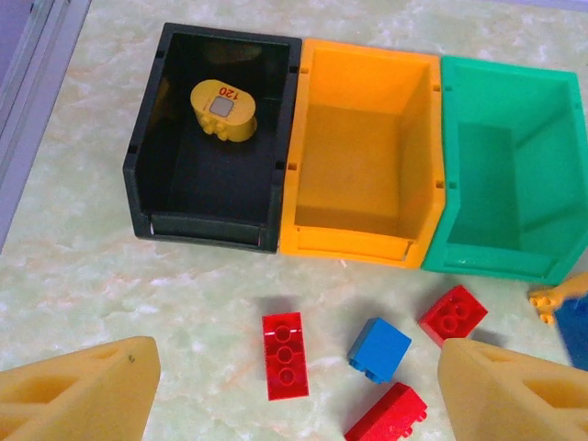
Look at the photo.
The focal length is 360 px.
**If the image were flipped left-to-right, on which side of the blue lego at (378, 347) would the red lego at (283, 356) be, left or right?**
right

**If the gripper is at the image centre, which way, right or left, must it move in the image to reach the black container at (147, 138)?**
left

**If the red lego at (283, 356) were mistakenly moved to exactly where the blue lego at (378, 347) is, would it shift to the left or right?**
right

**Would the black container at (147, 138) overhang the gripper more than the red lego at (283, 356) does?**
yes

